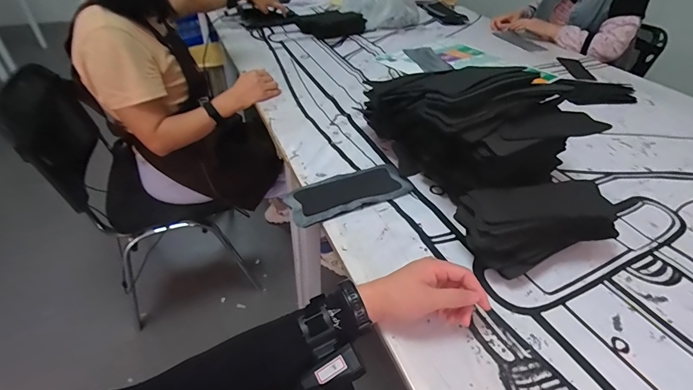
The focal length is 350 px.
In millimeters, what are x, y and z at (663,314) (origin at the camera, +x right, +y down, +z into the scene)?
(443, 167, 493)

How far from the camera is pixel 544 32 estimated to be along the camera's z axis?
1.57 metres

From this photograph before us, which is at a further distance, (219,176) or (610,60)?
(610,60)

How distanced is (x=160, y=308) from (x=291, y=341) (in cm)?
122.7

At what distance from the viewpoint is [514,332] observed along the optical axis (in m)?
0.46

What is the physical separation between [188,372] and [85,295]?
1298 mm

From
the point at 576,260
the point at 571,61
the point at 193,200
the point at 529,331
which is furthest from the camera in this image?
the point at 571,61

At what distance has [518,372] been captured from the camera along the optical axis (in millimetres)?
418

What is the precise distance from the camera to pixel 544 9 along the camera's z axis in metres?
1.63

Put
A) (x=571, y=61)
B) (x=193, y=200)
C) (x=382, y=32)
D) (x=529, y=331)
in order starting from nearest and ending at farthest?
(x=529, y=331), (x=193, y=200), (x=571, y=61), (x=382, y=32)

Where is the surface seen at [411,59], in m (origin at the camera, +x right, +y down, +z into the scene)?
(0.225, -0.470, 1.223)

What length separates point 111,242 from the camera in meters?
1.37

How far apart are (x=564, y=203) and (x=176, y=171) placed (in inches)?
38.31

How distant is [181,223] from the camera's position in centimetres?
110.2

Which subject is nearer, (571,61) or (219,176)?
(219,176)

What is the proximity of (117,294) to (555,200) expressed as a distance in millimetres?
1506

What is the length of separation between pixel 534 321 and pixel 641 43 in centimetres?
191.9

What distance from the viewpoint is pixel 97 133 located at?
1334 millimetres

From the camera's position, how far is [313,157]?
74.9 cm

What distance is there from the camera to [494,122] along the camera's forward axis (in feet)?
1.76

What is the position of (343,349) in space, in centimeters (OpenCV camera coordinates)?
(-0.4, 17.6, 40.1)

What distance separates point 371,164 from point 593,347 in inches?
18.84

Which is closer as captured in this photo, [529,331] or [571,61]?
[529,331]
